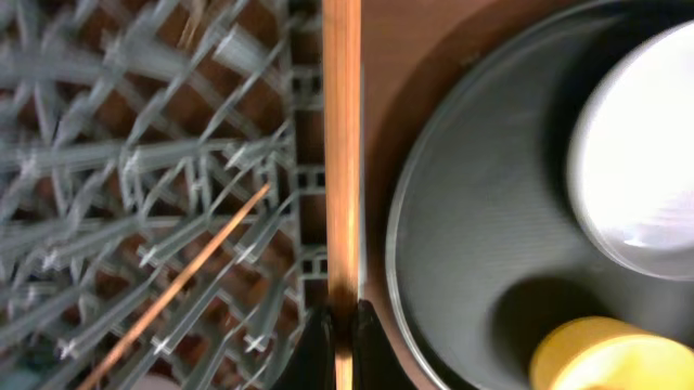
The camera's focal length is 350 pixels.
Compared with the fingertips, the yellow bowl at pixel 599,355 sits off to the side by 0.189 m right.
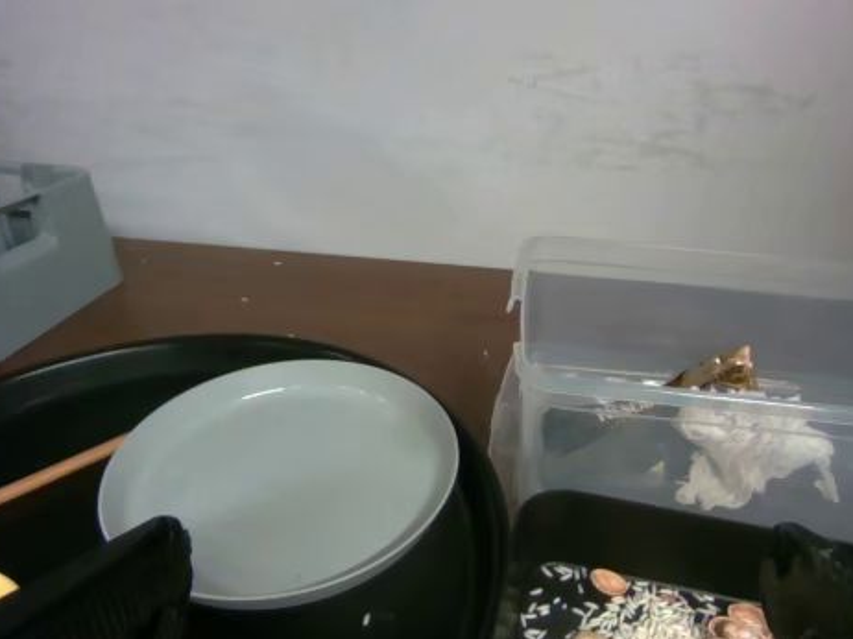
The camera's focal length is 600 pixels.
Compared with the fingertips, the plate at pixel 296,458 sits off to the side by 0.104 m left.
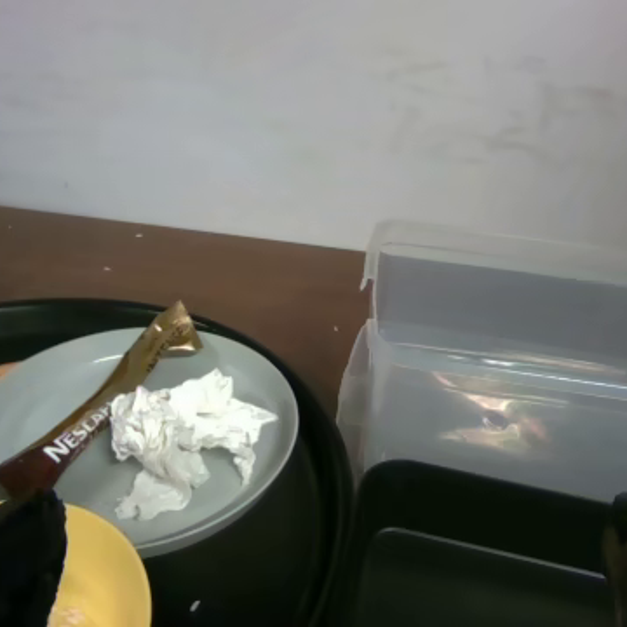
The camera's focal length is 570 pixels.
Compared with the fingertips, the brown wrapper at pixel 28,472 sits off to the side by 0.148 m left.
